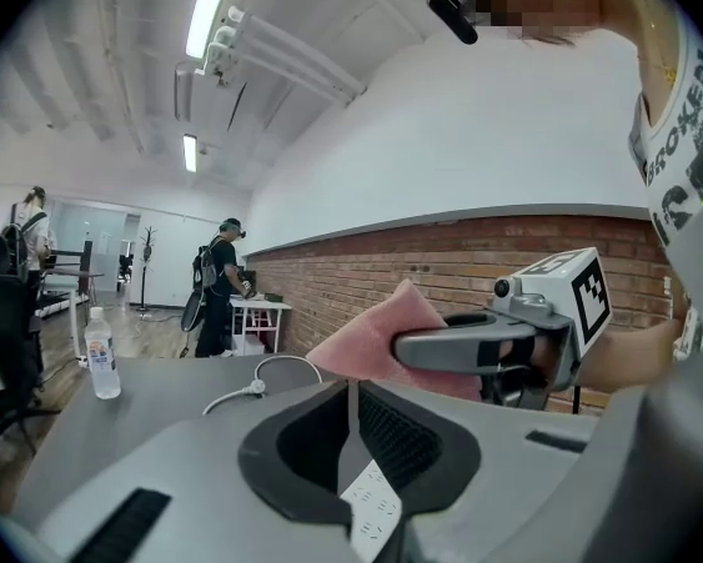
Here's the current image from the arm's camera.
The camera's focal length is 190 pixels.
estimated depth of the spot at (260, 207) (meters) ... 3.301
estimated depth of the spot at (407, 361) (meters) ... 0.128
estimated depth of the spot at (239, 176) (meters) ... 3.629
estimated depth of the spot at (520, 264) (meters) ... 0.601
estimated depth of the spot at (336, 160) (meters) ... 1.466
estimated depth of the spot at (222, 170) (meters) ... 3.326
